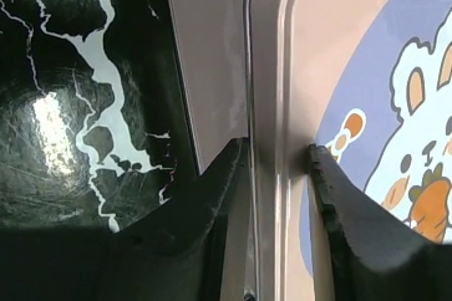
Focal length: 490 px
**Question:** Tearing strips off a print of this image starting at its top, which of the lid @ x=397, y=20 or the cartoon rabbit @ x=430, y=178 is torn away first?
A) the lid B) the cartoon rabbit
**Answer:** A

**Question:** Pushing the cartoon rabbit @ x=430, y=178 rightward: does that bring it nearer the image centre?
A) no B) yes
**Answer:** A

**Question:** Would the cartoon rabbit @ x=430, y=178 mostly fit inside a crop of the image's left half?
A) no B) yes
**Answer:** A

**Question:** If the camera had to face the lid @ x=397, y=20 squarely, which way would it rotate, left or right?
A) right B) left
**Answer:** A

